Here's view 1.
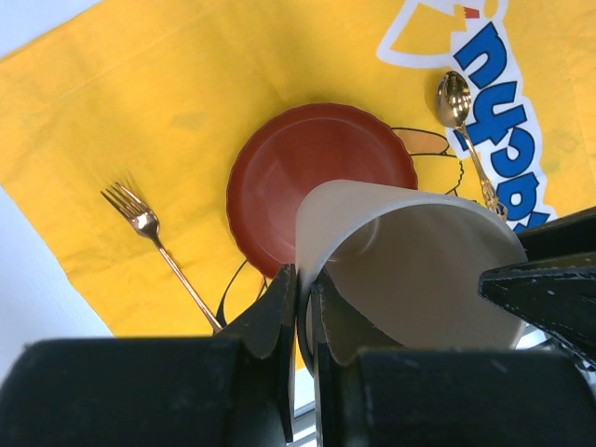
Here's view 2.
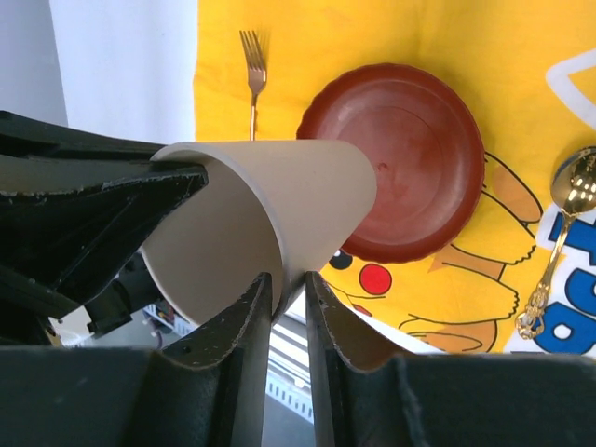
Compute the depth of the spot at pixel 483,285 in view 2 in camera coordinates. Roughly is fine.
31 cm
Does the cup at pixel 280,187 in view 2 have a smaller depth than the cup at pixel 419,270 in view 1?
yes
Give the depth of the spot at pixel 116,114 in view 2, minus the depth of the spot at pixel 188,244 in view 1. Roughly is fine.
20 cm
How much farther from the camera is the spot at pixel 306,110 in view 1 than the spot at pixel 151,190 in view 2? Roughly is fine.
16 cm
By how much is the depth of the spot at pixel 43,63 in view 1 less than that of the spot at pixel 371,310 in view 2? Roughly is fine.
9 cm
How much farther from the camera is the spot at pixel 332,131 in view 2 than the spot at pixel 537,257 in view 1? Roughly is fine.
21 cm
